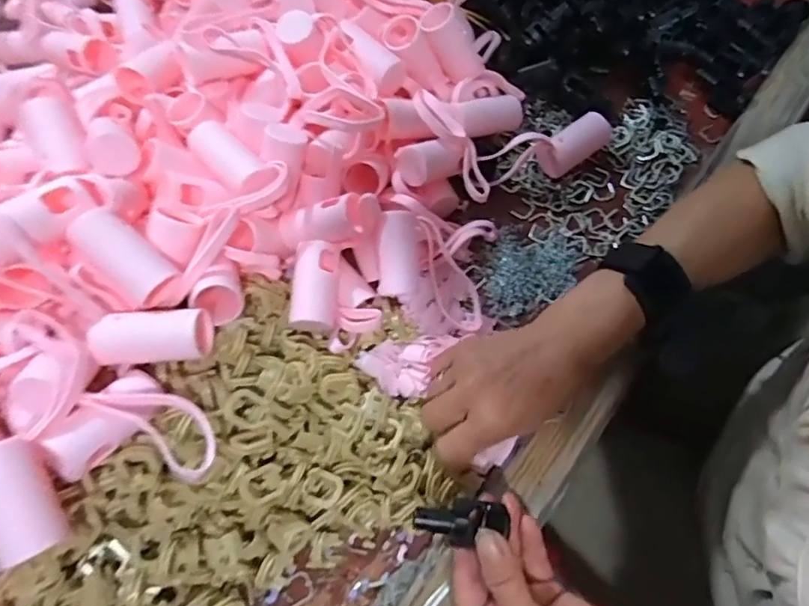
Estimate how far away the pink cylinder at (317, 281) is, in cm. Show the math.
Edge pixels: (321, 240), (312, 333)
Actual span ≈ 6.7 cm
Span in pixels = √((321 − 312)² + (333 − 240)²) = 93 px
Focal length ≈ 570 px
Distance = focal length × actual span / span in pixels = 570 × 6.7 / 93 = 41.1 cm
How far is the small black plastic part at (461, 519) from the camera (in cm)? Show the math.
Edge pixels: (413, 528), (506, 507)
Actual span ≈ 5.3 cm
Span in pixels = √((506 − 413)² + (528 − 507)²) = 95 px
Distance = focal length × actual span / span in pixels = 570 × 5.3 / 95 = 31.8 cm
